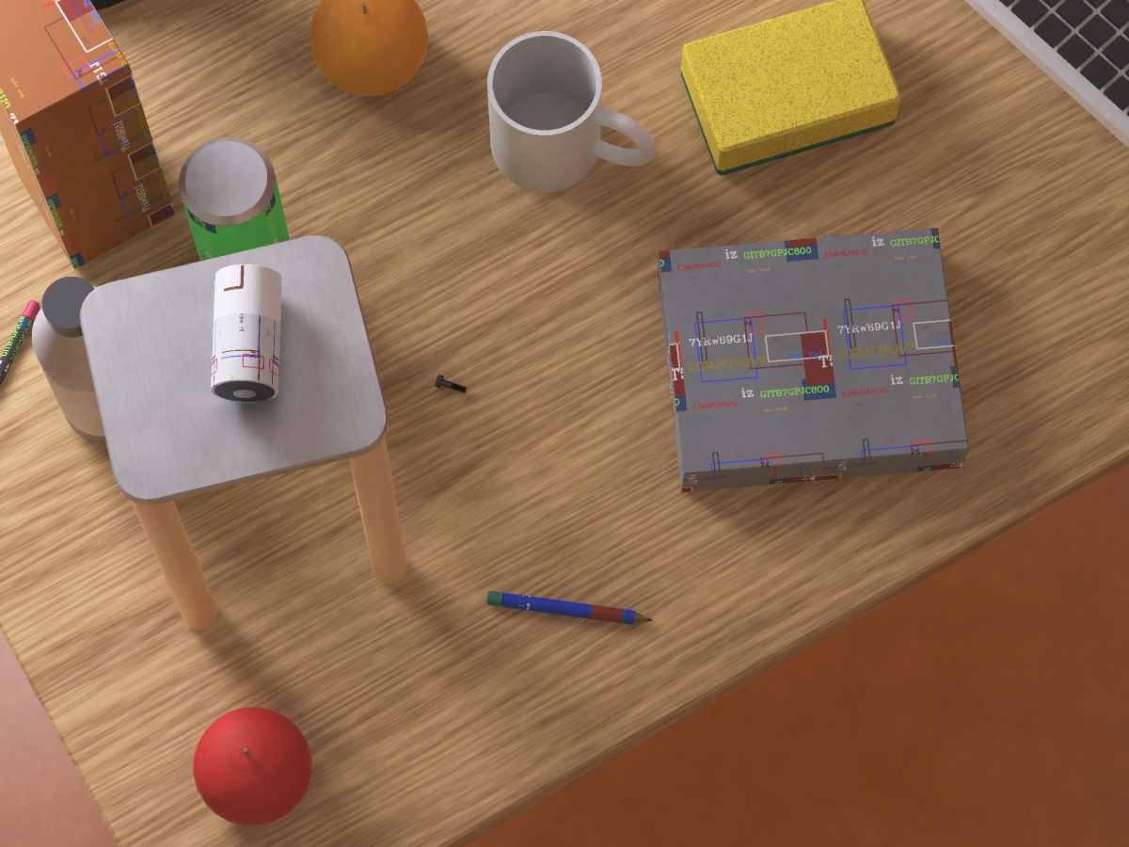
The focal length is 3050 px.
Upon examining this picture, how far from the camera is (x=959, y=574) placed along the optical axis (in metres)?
2.72

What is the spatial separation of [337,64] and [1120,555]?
3.838 ft

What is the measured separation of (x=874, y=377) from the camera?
1742mm

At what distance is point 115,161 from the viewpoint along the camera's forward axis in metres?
1.71

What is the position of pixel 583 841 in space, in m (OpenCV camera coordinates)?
(0.017, 0.361, 2.638)

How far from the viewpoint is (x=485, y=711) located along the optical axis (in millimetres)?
1714

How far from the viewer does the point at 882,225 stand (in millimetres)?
1810

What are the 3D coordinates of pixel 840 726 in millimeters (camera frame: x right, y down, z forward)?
(242, 265, 2671)

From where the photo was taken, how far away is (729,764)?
104.72 inches

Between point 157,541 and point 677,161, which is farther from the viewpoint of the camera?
point 677,161

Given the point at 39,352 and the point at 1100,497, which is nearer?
the point at 39,352

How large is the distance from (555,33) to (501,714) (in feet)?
1.29

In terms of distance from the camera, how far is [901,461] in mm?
1738

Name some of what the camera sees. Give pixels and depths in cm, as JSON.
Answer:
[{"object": "sponge", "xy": [789, 85], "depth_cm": 179.9}]

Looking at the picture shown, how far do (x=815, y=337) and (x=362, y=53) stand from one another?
312 mm

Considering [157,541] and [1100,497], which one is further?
[1100,497]

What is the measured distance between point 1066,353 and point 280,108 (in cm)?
49.0

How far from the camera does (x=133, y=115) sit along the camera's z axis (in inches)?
65.85
